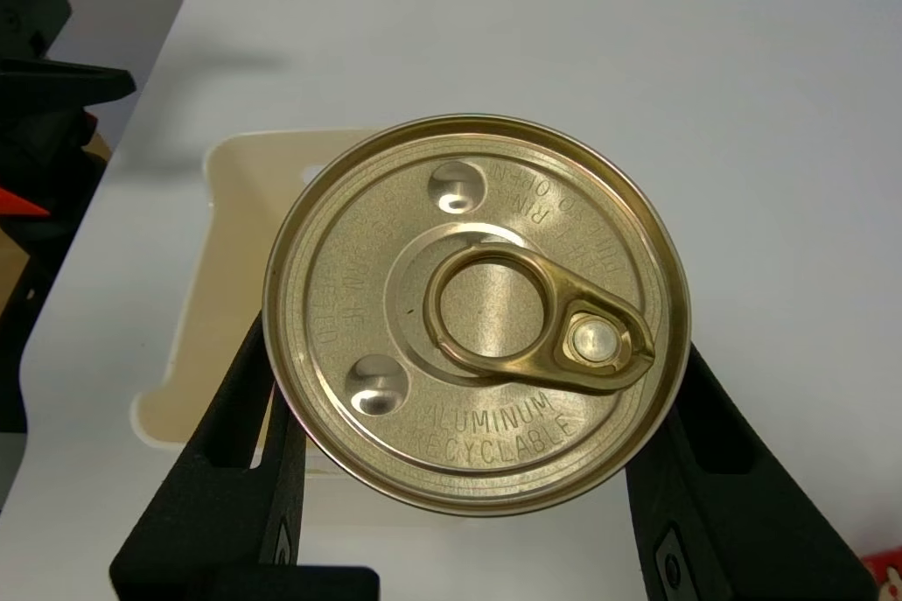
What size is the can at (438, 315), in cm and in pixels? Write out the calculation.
Physical size ≈ 7.0 cm
Edges: (262, 315), (689, 315)
Apparent size = 689 − 262 = 427 px
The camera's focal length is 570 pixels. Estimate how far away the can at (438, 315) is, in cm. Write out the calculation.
Distance from the camera = focal length × physical size / apparent size = 570 × 7.0 / 427 = 9.3 cm
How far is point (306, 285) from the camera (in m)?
0.094
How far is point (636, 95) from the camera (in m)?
0.390
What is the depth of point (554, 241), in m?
0.097
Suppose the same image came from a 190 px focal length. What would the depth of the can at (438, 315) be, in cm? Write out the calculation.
Distance from the camera = focal length × physical size / apparent size = 190 × 7.0 / 427 = 3.1 cm
